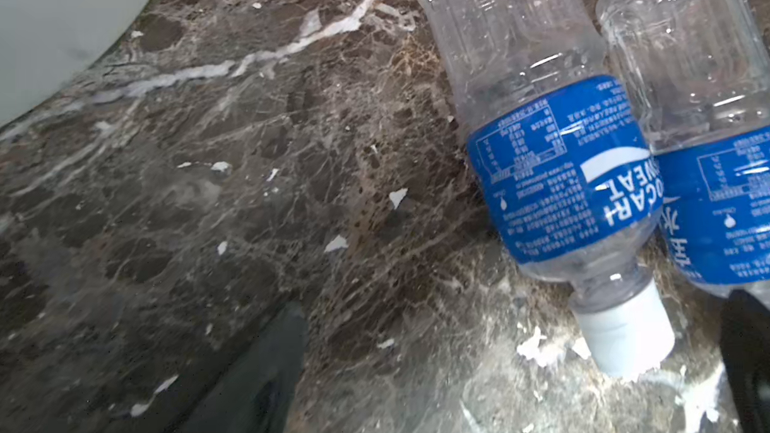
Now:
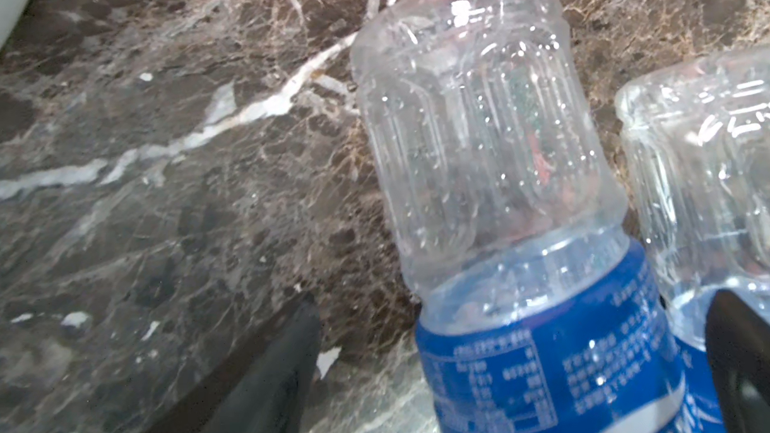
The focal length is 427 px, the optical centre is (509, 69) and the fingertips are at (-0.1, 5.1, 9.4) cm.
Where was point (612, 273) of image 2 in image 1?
[597, 76]
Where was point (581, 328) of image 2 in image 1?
[578, 97]
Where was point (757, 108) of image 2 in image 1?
out of view
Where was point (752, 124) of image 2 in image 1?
out of view
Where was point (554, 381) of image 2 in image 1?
[563, 127]
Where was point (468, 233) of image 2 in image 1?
[502, 53]
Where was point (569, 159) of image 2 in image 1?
[564, 11]
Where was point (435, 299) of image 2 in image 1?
[482, 107]
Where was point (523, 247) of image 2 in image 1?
[538, 62]
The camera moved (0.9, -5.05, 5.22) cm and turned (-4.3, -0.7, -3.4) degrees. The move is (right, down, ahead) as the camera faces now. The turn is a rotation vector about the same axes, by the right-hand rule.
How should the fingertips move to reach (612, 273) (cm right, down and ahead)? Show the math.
Same point in image 1: (597, 76)
Lens distortion: small
Without the rotation = (597, 76) rotated by (4.3, 0.7, 3.4) degrees = (603, 49)
Parallax in y = 49 - 273 = -224 px
Pixels from centre = 49 - 69 = -20 px
Depth = (focal length * move down - pixels from centre * move ahead) / parallax = (427 * (-5.05) - (-20) * 5.22) / (-224) = (-2156.35 - (-104.4)) / (-224) = -2051.95 / (-224) = 9.2 cm
Right of the camera: about 2.2 cm
Down from the camera: about 4.1 cm
Offset = (right, down, depth) - fingertips = (2.2, 4.1, 9.2) - (-0.1, 5.1, 9.4) = (2.3, -1.0, -0.2) cm
Between the fingers? maybe
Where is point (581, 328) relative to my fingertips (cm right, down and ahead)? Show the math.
Same point in image 1: (578, 97)
Lens distortion: small
Without the rotation = (578, 97) rotated by (4.3, 0.7, 3.4) degrees = (582, 69)
Parallax in y = 69 - 328 = -259 px
Pixels from centre = 69 - 69 = 0 px
Depth = (focal length * move down - pixels from centre * move ahead) / parallax = (427 * (-5.05) - 0 * 5.22) / (-259) = (-2156.35 - 0) / (-259) = -2156.35 / (-259) = 8.3 cm
Right of the camera: about 1.4 cm
Down from the camera: about 4.7 cm
Offset = (right, down, depth) - fingertips = (1.4, 4.7, 8.3) - (-0.1, 5.1, 9.4) = (1.5, -0.4, -1.1) cm
Between the fingers? yes
